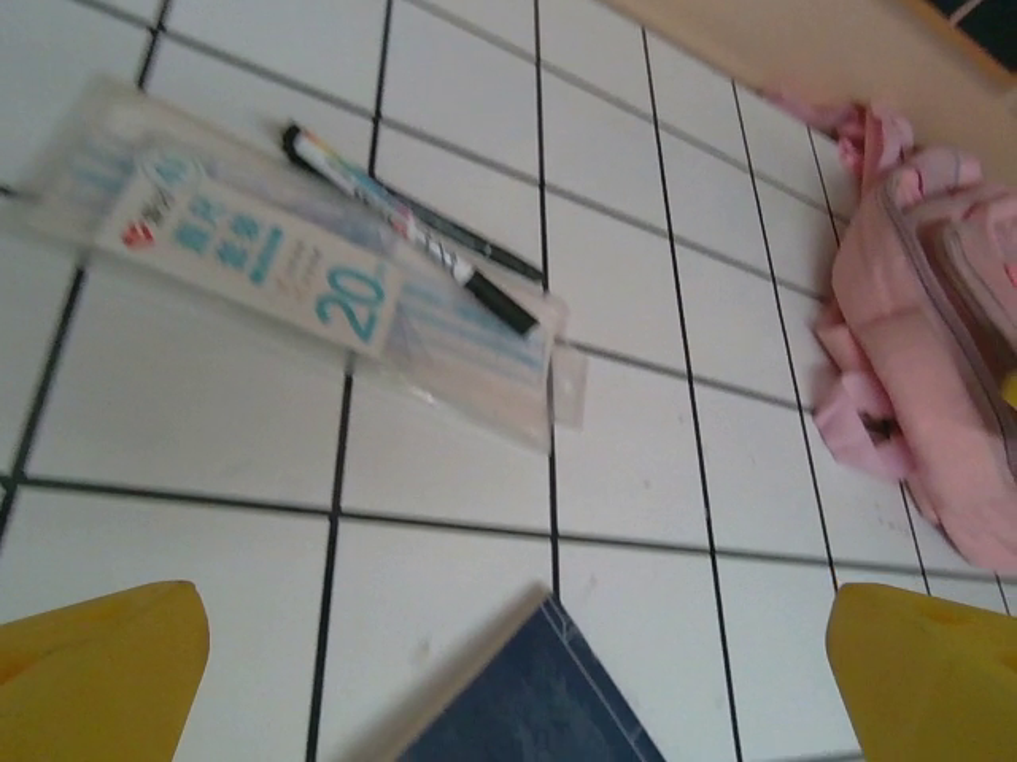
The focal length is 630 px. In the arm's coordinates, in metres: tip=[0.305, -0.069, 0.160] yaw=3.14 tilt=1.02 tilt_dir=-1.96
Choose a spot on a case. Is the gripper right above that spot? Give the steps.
Case: pixel (318, 270)
Going straight down, the gripper lands at: (278, 651)
Error right in the picture ≈ -0.008 m (measured in the arm's xy plane; from this camera angle, the point appears right of the landing spot)
Error up in the picture ≈ 0.145 m
Picture right, in the arm's axes = (cos(yaw), sin(yaw)) = (cos(3.14), sin(3.14)) = (-1.000, 0.002)
Picture up, in the arm's axes = (-sin(yaw), cos(yaw)) = (-0.002, -1.000)
Move = error right × picture right + error up × picture up = -0.008 × (-1.000, 0.002) + 0.145 × (-0.002, -1.000) = (0.008, -0.145) m
New position = tip + move = (0.305, -0.069) + (0.008, -0.145) = (0.313, -0.214) m
Length of the move = √(0.008² + (-0.145)²) = 0.145 m
Lined up (within 0.02 m)? 0.145 ≥ 0.02, so no
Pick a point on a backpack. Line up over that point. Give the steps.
Backpack: pixel (938, 365)
Going straight down, the gripper lands at: (278, 651)
Error right in the picture ≈ 0.379 m
Error up in the picture ≈ 0.179 m
Picture right, in the arm's axes = (cos(yaw), sin(yaw)) = (cos(3.14), sin(3.14)) = (-1.000, 0.002)
Picture up, in the arm's axes = (-sin(yaw), cos(yaw)) = (-0.002, -1.000)
Move = error right × picture right + error up × picture up = 0.379 × (-1.000, 0.002) + 0.179 × (-0.002, -1.000) = (-0.379, -0.178) m
New position = tip + move = (0.305, -0.069) + (-0.379, -0.178) = (-0.074, -0.247) m
Length of the move = √((-0.379)² + (-0.178)²) = 0.419 m
Lined up already (within 0.02 m)? 0.419 ≥ 0.02, so no
